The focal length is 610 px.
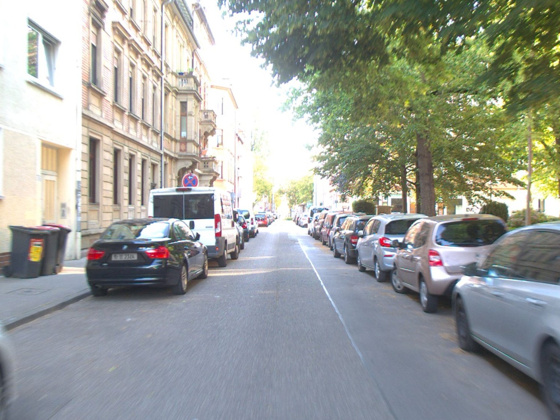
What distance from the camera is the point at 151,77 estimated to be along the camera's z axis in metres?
28.5

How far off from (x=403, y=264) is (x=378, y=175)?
1151 inches

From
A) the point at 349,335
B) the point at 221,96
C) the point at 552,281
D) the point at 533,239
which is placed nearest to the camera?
the point at 552,281

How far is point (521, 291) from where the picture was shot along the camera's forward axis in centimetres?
527

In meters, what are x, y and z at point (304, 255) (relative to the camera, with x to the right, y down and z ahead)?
(0.87, 1.55, 21.63)

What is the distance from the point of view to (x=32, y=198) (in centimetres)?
1492

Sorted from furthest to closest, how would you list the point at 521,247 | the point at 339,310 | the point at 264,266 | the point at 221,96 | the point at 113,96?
1. the point at 221,96
2. the point at 113,96
3. the point at 264,266
4. the point at 339,310
5. the point at 521,247

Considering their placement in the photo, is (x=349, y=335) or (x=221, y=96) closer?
(x=349, y=335)

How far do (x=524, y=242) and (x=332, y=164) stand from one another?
32788mm

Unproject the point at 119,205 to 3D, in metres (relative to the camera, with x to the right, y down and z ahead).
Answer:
(-6.07, -0.17, 23.34)

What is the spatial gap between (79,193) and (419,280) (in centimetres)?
1136

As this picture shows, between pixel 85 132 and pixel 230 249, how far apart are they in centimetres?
557

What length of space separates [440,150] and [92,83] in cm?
2142

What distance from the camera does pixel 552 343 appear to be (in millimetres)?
4772

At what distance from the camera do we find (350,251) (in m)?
19.0

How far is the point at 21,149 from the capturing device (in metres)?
14.2

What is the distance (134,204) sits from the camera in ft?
84.7

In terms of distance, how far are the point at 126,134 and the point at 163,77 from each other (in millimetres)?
7851

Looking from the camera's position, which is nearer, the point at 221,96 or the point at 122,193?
the point at 122,193

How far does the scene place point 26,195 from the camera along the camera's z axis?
47.8ft

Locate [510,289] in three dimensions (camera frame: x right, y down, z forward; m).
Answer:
(2.08, 0.68, 5.46)

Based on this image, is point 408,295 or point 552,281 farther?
point 408,295

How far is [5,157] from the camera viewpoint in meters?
13.5
